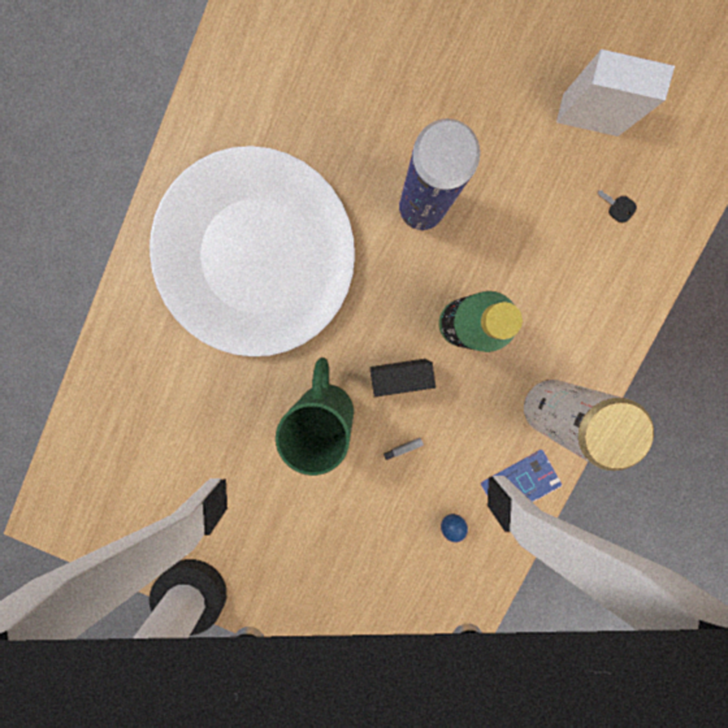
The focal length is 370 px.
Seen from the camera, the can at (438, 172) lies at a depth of 0.288 metres.
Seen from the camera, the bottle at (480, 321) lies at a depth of 0.319 metres.
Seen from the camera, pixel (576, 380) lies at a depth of 0.438 metres.
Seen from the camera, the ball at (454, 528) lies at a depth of 0.425 metres.
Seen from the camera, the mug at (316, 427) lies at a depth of 0.441 metres.
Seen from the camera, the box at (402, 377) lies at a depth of 0.389 metres.
